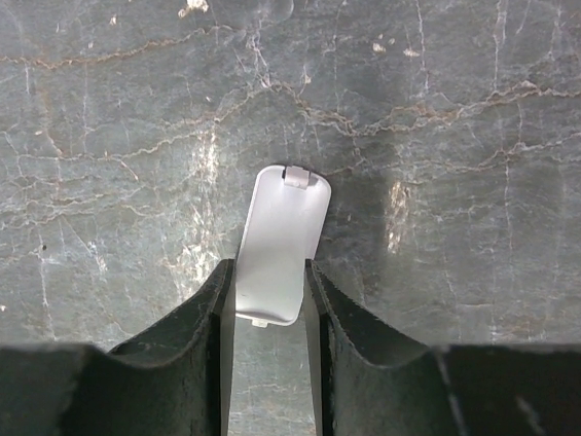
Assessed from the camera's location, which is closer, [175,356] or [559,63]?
[175,356]

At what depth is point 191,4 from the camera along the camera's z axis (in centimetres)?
13.8

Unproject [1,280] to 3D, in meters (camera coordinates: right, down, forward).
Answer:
(-0.129, 0.028, 0.172)

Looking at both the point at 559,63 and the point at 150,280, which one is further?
the point at 150,280

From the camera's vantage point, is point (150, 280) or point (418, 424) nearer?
point (418, 424)

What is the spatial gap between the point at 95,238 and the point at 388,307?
0.394 ft

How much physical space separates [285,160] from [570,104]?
94mm

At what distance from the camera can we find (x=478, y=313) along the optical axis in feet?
0.49

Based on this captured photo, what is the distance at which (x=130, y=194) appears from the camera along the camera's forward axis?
0.16 meters

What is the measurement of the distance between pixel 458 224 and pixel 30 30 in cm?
17.3

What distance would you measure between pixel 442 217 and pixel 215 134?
87 millimetres

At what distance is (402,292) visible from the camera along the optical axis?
0.494 ft

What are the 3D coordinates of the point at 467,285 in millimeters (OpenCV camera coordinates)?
(64, 24, 147)

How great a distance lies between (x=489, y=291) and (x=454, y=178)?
0.04 m

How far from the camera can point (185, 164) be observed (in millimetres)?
150

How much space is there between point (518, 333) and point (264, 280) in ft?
0.31

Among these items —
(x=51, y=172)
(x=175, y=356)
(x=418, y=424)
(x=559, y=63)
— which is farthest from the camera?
(x=51, y=172)

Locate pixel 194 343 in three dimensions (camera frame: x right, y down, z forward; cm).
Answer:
(-1.8, 2.4, 7.5)

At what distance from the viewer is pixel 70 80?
0.489 ft

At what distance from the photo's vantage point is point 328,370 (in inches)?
3.09

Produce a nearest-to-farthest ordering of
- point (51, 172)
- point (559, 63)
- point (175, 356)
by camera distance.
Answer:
1. point (175, 356)
2. point (559, 63)
3. point (51, 172)

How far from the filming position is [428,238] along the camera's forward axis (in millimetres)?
145

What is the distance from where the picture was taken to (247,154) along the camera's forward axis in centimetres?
14.7
